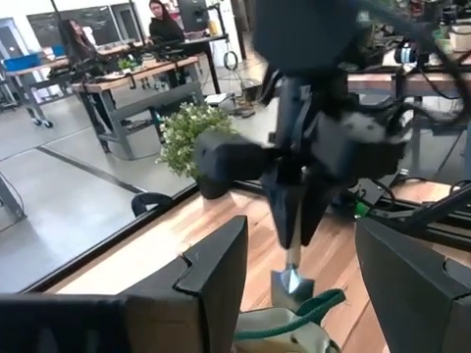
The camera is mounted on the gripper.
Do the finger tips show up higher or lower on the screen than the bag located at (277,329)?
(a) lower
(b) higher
(b)
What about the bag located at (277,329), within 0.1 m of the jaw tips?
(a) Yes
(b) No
(b)
